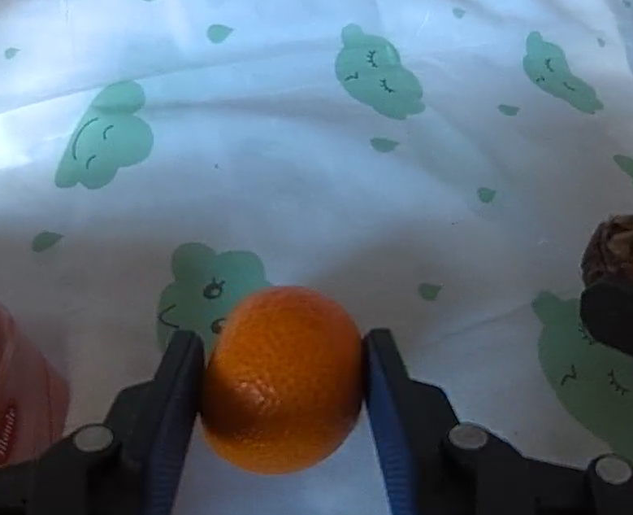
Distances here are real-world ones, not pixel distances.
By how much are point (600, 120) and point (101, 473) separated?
286 mm

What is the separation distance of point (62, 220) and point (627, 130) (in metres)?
0.295

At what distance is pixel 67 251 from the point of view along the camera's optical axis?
0.180 meters

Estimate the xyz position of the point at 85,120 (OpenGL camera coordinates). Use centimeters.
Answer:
(-11.5, 6.7, -22.2)

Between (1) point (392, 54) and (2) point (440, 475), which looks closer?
(2) point (440, 475)

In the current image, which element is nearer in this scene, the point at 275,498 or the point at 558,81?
the point at 275,498

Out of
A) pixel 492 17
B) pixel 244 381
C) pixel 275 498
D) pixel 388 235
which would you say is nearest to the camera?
pixel 244 381

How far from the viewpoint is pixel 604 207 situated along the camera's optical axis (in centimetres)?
19.4

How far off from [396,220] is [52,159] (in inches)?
6.48

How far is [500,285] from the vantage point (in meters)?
0.169

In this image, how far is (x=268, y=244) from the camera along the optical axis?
0.595 feet

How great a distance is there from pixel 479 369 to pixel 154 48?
21.8cm

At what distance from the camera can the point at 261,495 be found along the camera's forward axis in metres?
0.123

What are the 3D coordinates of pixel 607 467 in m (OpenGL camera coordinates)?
(0.050, -0.037, -0.069)

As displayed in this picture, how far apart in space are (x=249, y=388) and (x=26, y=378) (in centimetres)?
6.6

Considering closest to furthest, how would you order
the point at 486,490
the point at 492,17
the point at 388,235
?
the point at 486,490, the point at 388,235, the point at 492,17

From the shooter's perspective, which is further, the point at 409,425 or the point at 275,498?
the point at 275,498

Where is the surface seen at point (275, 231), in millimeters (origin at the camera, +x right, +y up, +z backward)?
(-15, 10, -185)

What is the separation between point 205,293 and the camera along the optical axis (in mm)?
167

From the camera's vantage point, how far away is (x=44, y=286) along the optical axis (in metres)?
0.168

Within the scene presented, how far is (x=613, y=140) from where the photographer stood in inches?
9.06

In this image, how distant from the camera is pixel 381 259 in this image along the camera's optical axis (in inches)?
6.96

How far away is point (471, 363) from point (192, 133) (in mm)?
157
